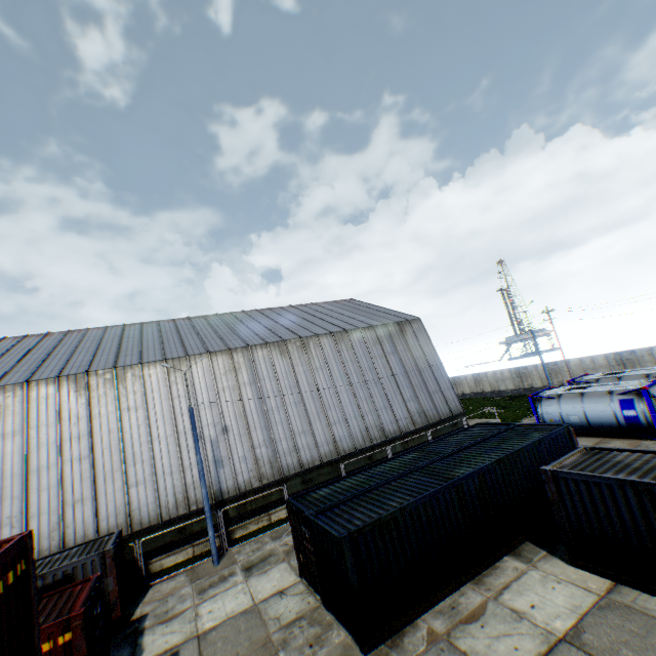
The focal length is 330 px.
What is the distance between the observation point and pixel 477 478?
12.0m

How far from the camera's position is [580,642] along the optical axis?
25.8 feet

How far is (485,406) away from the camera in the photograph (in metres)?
41.1

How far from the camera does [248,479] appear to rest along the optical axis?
20859mm

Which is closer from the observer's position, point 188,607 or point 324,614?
point 324,614

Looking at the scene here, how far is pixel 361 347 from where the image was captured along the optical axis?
2867 cm

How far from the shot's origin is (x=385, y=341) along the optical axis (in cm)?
2997

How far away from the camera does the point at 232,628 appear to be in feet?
36.9

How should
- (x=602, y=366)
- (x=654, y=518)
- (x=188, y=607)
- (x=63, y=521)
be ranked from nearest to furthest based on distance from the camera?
(x=654, y=518), (x=188, y=607), (x=63, y=521), (x=602, y=366)

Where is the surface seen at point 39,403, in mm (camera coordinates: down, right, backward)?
(4325, -16563, -18828)

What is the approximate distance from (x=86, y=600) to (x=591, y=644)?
13252 millimetres

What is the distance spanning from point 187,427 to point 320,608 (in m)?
13.5

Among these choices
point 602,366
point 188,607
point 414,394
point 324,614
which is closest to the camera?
point 324,614

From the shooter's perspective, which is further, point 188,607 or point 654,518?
point 188,607

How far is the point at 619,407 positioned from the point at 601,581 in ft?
46.0

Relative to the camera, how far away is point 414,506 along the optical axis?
10.7 meters

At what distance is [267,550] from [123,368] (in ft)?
46.4

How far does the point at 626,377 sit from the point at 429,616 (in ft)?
77.4

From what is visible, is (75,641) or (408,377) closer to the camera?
(75,641)

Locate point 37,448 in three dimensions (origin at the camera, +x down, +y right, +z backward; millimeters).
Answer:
(6569, -15850, -17891)

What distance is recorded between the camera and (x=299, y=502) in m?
13.5

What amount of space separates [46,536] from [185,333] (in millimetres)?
15742

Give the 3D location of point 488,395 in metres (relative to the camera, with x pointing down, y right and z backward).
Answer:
(9.61, 22.96, -46.94)
